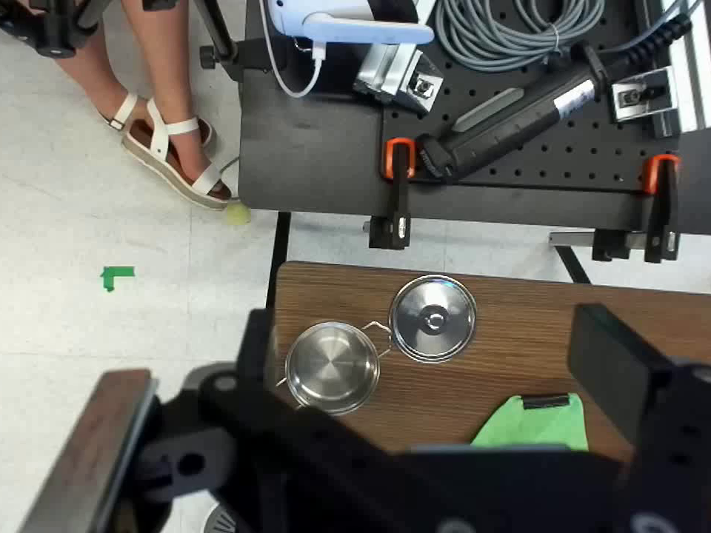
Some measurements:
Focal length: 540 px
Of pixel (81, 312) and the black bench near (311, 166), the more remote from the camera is pixel (81, 312).
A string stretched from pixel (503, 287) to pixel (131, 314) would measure 100.6cm.
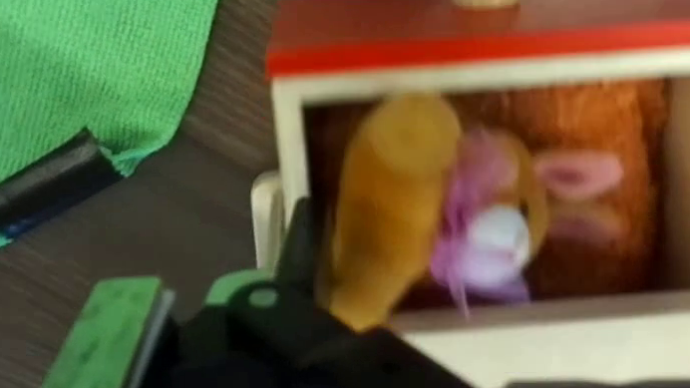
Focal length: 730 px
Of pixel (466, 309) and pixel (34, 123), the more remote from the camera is pixel (34, 123).
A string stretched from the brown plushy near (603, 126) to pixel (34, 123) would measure 18.6cm.
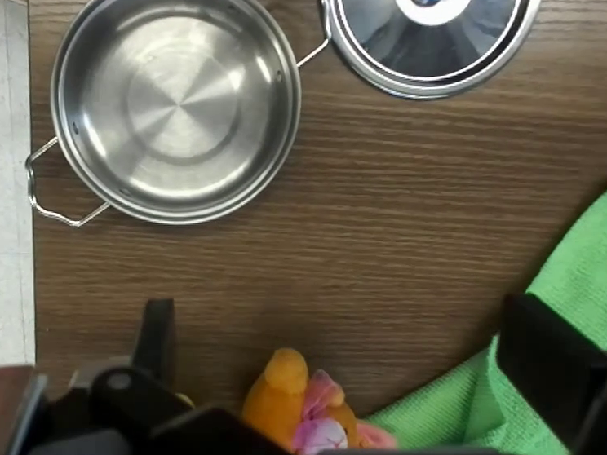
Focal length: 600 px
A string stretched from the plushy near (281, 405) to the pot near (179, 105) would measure 14.4cm.
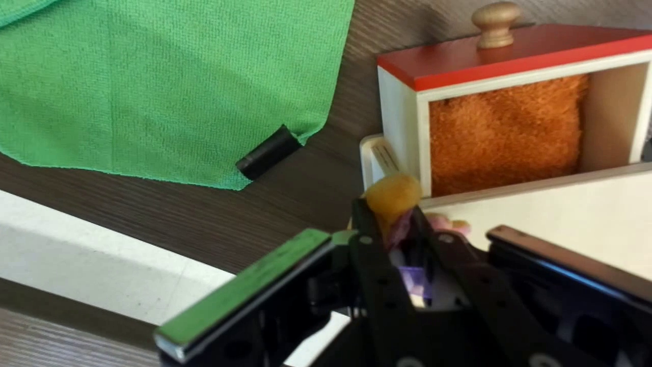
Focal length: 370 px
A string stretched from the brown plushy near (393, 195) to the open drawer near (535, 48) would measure 10.5cm.
